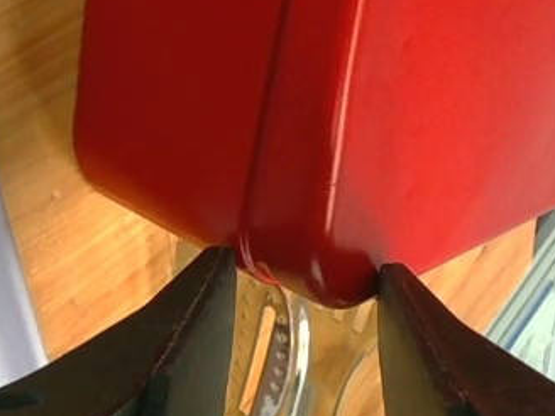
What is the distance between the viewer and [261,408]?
0.719 feet

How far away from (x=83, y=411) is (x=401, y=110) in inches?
3.09

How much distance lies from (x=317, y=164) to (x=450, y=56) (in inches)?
1.49

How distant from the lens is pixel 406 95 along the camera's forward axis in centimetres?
12.7

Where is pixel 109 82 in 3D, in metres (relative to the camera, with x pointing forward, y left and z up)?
(0.148, 0.034, 0.026)

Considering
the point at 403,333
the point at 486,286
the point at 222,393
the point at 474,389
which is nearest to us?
the point at 474,389

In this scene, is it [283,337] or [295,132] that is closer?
[295,132]

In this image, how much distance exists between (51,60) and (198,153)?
4.7cm

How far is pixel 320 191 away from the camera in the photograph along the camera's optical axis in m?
0.119

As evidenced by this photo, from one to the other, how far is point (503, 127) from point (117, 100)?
0.085 metres

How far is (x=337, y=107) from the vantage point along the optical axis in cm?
11.4

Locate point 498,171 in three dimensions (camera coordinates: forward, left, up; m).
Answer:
(0.168, -0.052, 0.009)

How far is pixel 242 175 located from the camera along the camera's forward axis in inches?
4.99

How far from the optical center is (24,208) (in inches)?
6.55

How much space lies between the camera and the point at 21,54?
0.496ft

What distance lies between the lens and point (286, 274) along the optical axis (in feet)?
0.417

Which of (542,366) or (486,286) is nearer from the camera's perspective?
(486,286)

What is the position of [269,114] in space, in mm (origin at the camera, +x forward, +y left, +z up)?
(120, 1, 16)

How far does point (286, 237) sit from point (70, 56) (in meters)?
0.070

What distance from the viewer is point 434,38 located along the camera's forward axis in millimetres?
128

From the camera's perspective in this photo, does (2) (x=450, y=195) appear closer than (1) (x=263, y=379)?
Yes

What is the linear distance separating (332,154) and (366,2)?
0.080 feet

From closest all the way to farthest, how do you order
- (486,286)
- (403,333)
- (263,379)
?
(403,333) < (263,379) < (486,286)
